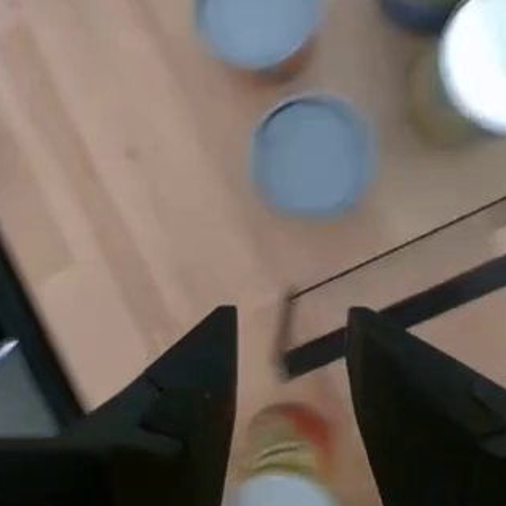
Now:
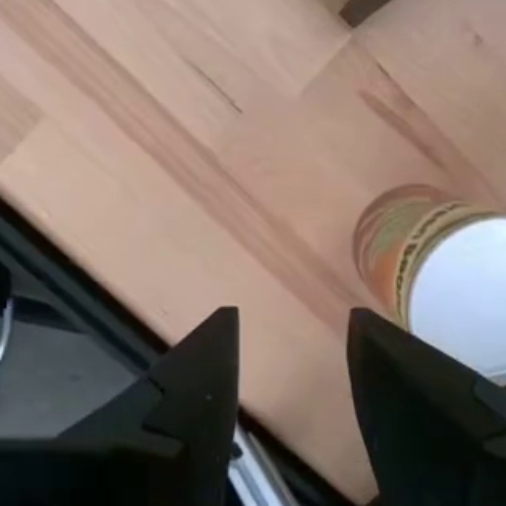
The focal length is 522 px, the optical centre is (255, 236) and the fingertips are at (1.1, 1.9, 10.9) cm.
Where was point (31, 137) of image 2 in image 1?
[67, 272]
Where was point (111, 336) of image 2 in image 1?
[52, 401]
